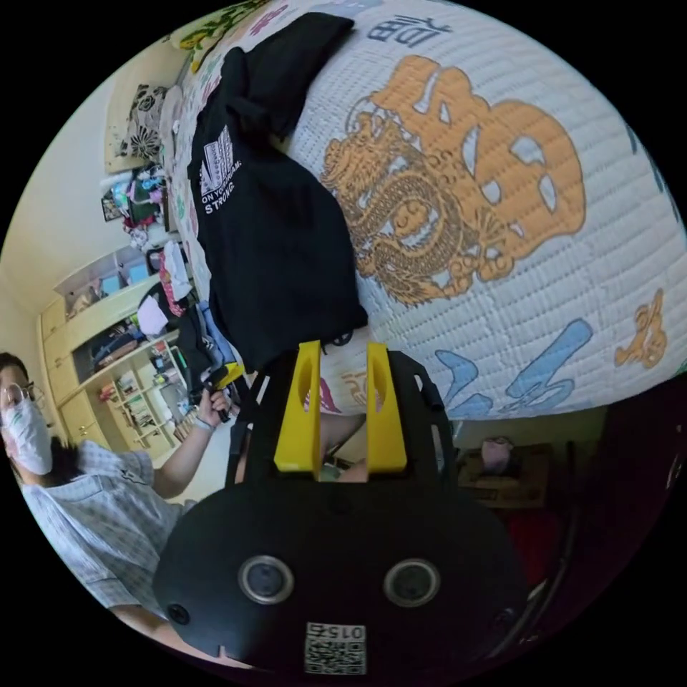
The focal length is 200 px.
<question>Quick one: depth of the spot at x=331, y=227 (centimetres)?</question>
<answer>Estimated at 13.3 cm.</answer>
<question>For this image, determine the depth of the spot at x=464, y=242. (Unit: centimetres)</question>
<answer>Looks like 8.7 cm.</answer>
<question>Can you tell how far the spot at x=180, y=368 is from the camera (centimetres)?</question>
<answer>It's about 169.8 cm away.</answer>
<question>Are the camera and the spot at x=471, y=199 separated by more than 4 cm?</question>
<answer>yes</answer>
